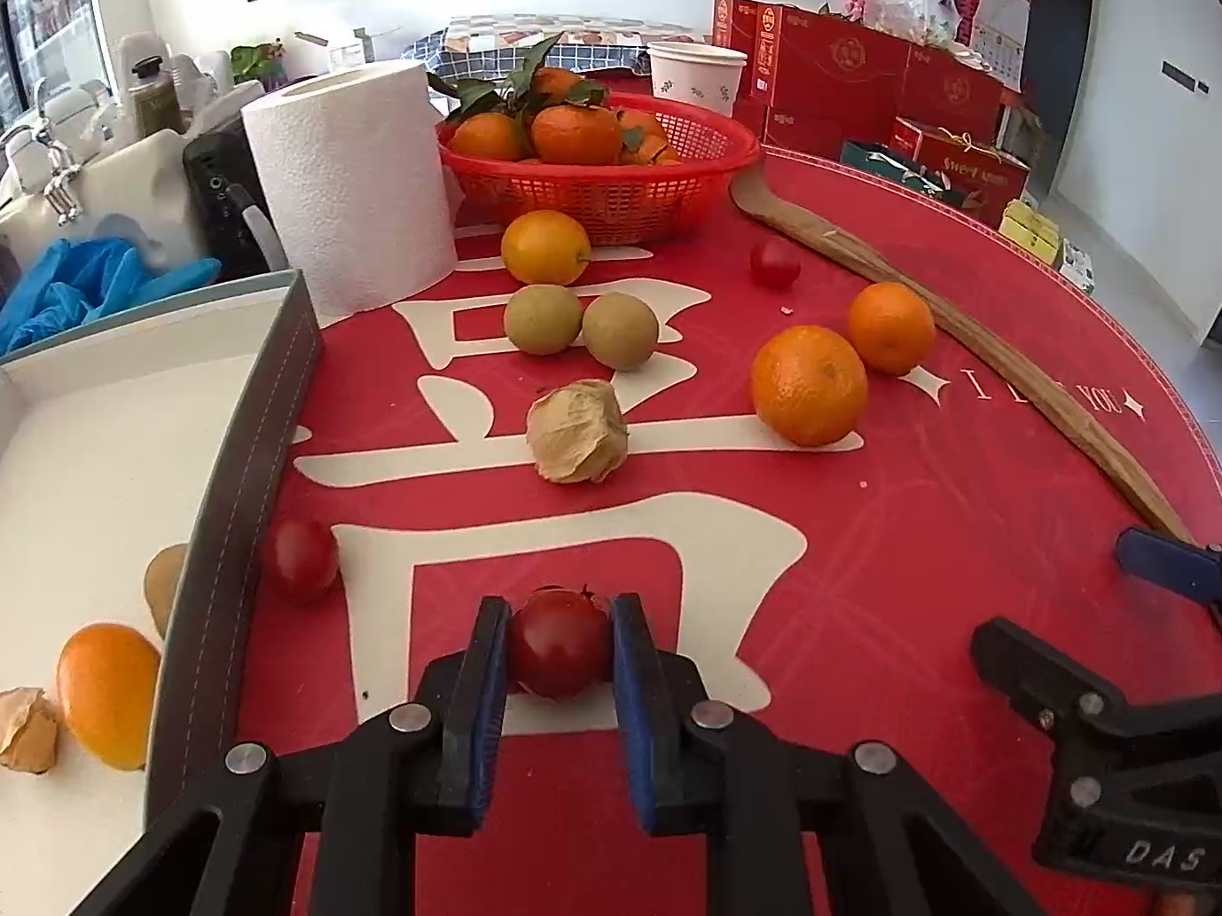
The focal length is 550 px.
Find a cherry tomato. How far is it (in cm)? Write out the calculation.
Location: (558, 633)
Edge pixels: (560, 588), (560, 699)
Apparent span = 699 - 588 = 111 px
Actual span: about 2.3 cm
Distance = focal length * actual span / apparent span = 550 * 2.3 / 111 = 11.4 cm
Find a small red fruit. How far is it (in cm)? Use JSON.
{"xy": [774, 262], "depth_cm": 21.1}
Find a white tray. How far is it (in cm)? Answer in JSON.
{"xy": [105, 442], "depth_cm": 17.3}
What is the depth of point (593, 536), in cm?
14.5
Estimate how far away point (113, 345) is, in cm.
18.3
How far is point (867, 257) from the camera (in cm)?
23.0
